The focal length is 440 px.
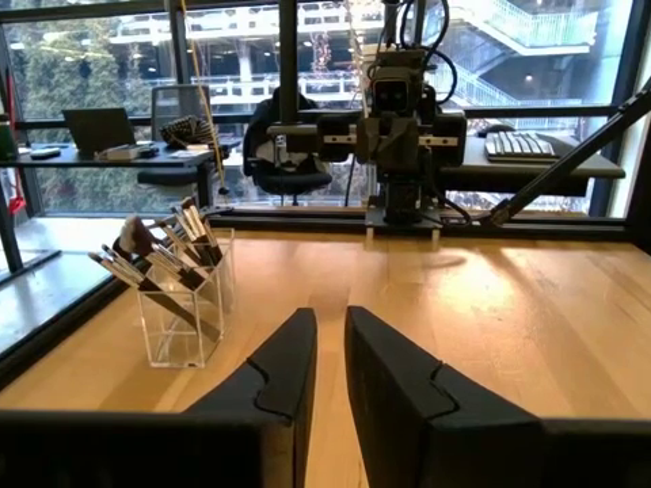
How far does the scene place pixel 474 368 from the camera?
0.402 metres

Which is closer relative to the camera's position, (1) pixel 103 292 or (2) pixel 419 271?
(1) pixel 103 292

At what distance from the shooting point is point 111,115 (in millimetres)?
2221

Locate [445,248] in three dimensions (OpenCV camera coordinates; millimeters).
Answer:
(181, 7, 685)

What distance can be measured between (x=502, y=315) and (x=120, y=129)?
2269mm

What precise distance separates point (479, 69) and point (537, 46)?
1.252 feet

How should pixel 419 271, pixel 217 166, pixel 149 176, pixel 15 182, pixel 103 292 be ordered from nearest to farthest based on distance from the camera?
pixel 103 292 < pixel 419 271 < pixel 217 166 < pixel 149 176 < pixel 15 182

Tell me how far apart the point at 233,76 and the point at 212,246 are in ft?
10.469

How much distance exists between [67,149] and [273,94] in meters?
1.567

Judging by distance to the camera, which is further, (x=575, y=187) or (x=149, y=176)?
(x=149, y=176)

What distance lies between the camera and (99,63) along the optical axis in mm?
3315

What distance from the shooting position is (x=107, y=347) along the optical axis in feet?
1.384

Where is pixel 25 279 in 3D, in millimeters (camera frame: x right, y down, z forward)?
(-1883, 225, 2592)

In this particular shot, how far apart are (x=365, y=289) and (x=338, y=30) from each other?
302.7 centimetres

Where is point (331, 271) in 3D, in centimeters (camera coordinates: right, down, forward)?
(0.7, 3.8, 60.1)

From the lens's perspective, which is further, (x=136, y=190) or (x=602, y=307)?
(x=136, y=190)

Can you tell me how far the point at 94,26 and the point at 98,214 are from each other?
1474 mm

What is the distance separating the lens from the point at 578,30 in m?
3.013

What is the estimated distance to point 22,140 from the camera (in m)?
3.508

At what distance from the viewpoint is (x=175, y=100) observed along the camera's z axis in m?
3.021

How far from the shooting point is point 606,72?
3056 millimetres

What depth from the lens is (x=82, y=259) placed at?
2.903 m

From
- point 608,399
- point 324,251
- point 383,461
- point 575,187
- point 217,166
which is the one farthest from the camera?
point 217,166
